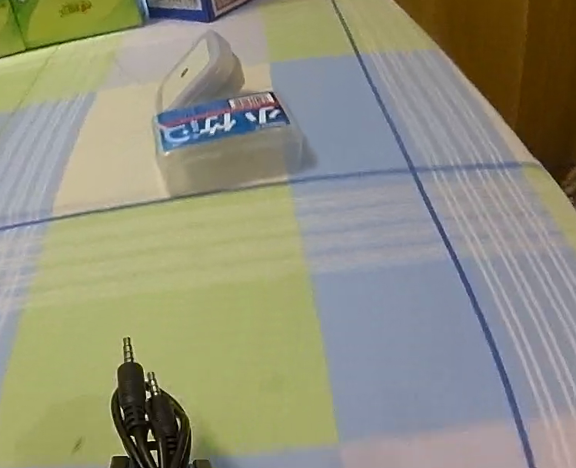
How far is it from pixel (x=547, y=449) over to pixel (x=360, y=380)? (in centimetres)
8.4 centimetres
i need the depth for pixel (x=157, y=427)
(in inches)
5.6 inches, roughly.
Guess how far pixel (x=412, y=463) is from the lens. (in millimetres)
About 200 millimetres.
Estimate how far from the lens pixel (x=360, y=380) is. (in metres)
I'd say 0.231 metres.
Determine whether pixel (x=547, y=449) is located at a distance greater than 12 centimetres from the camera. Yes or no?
Yes.
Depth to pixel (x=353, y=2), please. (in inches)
It's roughly 22.9 inches from the lens.
